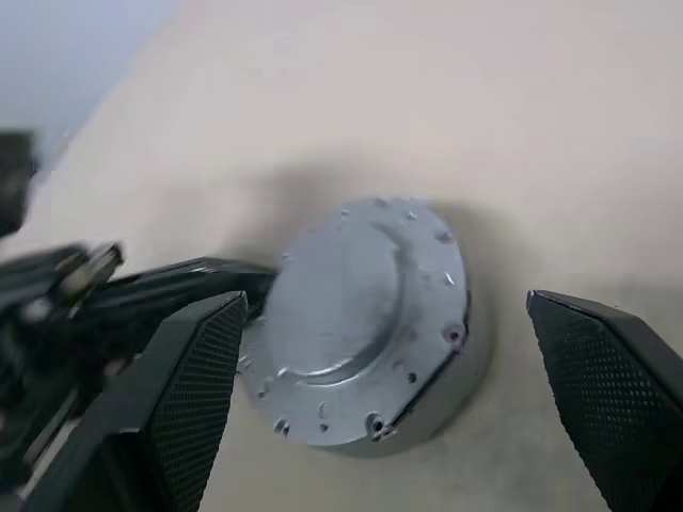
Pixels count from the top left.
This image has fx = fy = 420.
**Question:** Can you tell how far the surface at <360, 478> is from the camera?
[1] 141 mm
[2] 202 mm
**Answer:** [1] 141 mm

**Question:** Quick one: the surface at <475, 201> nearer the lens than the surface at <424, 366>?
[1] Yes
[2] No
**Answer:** [2] No

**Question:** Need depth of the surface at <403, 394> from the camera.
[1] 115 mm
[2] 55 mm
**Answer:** [1] 115 mm

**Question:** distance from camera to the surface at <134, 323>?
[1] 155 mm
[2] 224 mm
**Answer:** [1] 155 mm

